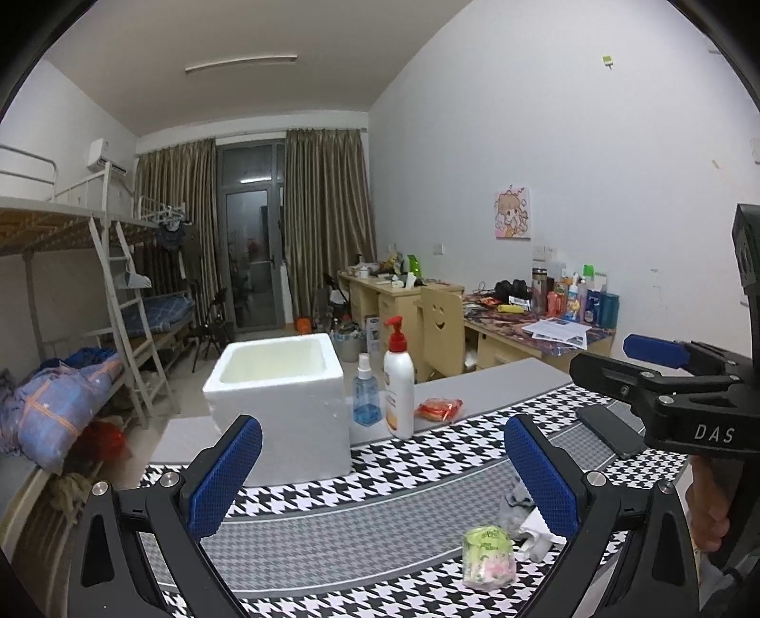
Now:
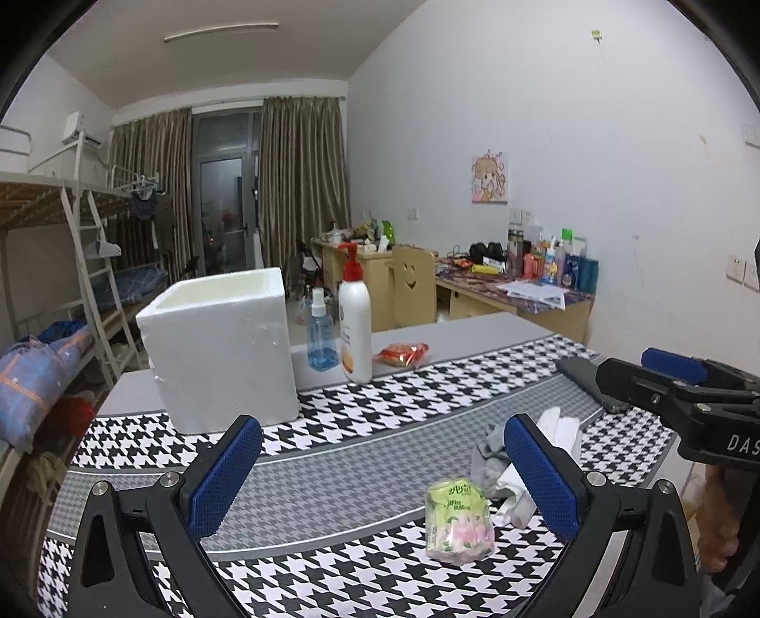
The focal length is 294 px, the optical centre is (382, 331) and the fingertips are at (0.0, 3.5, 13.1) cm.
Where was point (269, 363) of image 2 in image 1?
[328, 429]
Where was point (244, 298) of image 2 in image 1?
[309, 378]
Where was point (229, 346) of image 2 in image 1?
[293, 417]
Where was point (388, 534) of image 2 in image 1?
[432, 569]
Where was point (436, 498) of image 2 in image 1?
[471, 541]
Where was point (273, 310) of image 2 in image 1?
[335, 389]
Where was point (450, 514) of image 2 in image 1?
[482, 554]
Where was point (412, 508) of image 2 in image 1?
[451, 548]
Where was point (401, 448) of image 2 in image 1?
[441, 498]
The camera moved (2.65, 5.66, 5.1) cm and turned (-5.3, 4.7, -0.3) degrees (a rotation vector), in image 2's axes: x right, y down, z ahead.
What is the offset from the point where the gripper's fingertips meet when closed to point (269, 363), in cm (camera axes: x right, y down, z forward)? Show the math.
Match in image 1: (328, 429)
Lens distortion: too large to triangulate
Depth ≈ 29.9 cm
Right of the camera ≈ -12.3 cm
Down from the camera ≈ 3.5 cm
Offset = (right, down, depth) - fingertips = (-12.3, 3.5, 29.9) - (0.0, 3.5, 13.1) = (-12.3, 0.0, 16.8) cm
Would closing now pinch that exact spot? no
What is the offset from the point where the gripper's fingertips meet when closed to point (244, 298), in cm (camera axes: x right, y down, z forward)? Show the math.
Match in image 1: (309, 378)
Lens distortion: too large to triangulate
Depth ≈ 26.9 cm
Right of the camera ≈ -13.8 cm
Down from the camera ≈ -3.3 cm
Offset = (right, down, depth) - fingertips = (-13.8, -3.3, 26.9) - (0.0, 3.5, 13.1) = (-13.8, -6.8, 13.8) cm
Would closing now pinch that exact spot? no
